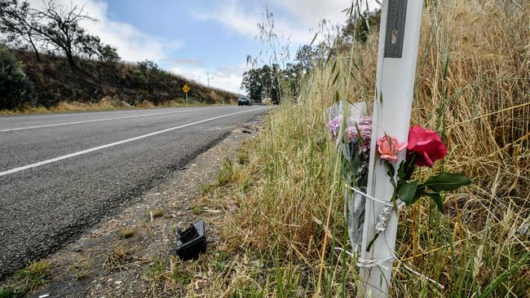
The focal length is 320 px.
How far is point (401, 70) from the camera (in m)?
0.748
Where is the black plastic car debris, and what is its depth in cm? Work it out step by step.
Pixel: (192, 241)
Endpoints: (182, 258), (203, 221)
Size in the image = sqrt((203 - 182)^2 + (258 - 221)^2) = 43 px
Actual size: about 18.8 cm
Distance = focal length * actual size / size in the image = 320 * 18.8 / 43 = 139.9 cm
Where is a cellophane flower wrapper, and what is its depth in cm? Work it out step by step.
Pixel: (353, 160)
Endpoints: (348, 103), (358, 251)
Size in the image = sqrt((358 - 348)^2 + (251 - 103)^2) = 148 px
Actual size: about 45.5 cm
Distance = focal length * actual size / size in the image = 320 * 45.5 / 148 = 98.4 cm
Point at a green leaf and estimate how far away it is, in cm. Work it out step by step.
Pixel: (446, 181)
Endpoints: (420, 186), (470, 180)
Size in the image = sqrt((470 - 420)^2 + (186 - 180)^2) = 50 px
Actual size: about 12.1 cm
Distance = focal length * actual size / size in the image = 320 * 12.1 / 50 = 77.4 cm
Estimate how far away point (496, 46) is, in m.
1.723
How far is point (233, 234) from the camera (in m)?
1.443
